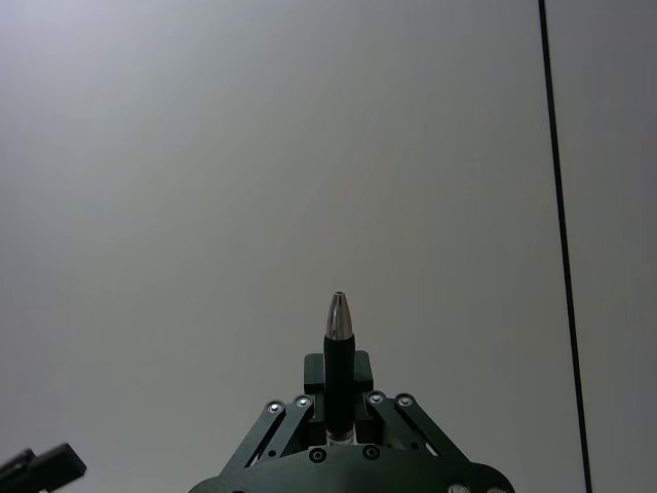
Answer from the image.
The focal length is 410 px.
Using depth, how far is pixel x=362, y=97 from pixel x=399, y=120? Report lengths in centimeters. Answer in JSON.
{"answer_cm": 3.7}
how far is pixel x=48, y=339 from pixel x=431, y=358 in real life
Report lengths in centimeters. Answer in JSON.
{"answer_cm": 56.9}
For this image, determine the depth of pixel x=362, y=97. Report lengths in centimeters. Answer in JSON.
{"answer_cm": 32.6}
